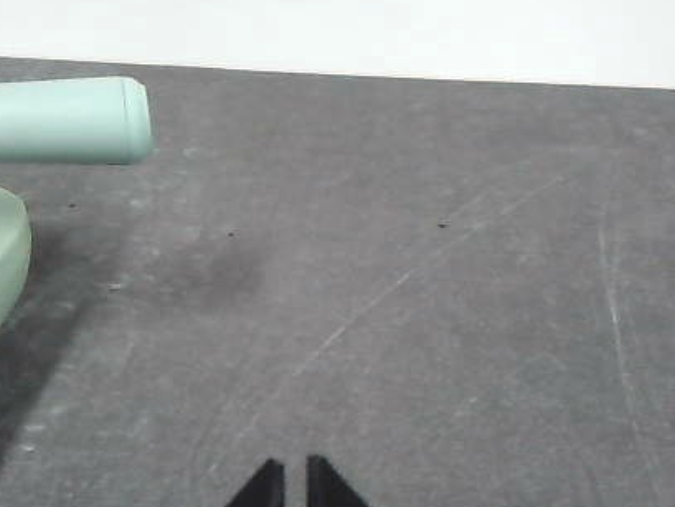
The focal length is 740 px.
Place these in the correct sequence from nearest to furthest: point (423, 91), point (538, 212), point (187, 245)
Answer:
point (187, 245) < point (538, 212) < point (423, 91)

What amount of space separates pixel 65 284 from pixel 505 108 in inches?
16.39

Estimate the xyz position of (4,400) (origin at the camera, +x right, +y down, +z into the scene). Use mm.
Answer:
(-137, 60, 296)

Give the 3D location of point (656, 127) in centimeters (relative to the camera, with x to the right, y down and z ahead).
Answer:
(25.5, -10.0, 62.7)

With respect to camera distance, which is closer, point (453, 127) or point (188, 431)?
point (188, 431)

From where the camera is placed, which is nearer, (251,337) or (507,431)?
(507,431)

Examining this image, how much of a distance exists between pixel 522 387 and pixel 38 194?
0.312m

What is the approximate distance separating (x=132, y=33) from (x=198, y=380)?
1.545 ft

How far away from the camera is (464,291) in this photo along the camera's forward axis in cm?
39.3

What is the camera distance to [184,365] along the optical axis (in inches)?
12.78

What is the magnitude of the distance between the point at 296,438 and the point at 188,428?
0.043 metres

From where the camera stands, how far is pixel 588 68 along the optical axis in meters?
0.698

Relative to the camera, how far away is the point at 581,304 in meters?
0.391

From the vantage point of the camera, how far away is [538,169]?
541 mm

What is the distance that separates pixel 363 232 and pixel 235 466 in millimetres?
200

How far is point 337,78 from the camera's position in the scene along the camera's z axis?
69.7cm

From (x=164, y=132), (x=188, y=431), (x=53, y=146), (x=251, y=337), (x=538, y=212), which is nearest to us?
(x=53, y=146)

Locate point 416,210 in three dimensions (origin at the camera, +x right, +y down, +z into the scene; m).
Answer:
(0.050, -0.027, 0.474)

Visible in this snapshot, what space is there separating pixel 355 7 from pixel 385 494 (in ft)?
1.671

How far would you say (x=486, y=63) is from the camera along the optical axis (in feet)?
2.290

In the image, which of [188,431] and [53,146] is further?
[188,431]

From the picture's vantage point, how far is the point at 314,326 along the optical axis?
357 millimetres

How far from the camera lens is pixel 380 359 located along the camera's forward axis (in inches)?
13.33
